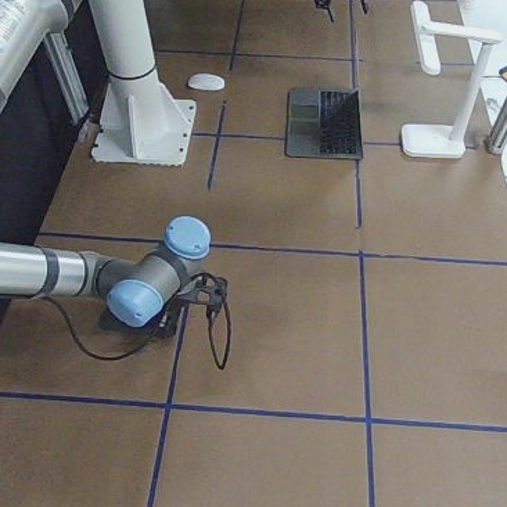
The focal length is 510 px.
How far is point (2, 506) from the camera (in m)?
0.918
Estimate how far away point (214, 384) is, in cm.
104.9
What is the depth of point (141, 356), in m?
1.082
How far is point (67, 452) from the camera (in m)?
0.974
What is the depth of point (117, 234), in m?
1.271
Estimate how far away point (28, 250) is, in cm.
75.4
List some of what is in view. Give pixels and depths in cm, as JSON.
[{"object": "grey laptop", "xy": [319, 123], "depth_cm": 149.6}]
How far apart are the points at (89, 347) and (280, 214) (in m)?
0.559
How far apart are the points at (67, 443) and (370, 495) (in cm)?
57.9
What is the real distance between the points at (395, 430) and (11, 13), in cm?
90.8
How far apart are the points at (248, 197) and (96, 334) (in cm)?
51.6
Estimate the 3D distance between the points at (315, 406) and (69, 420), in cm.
48.5
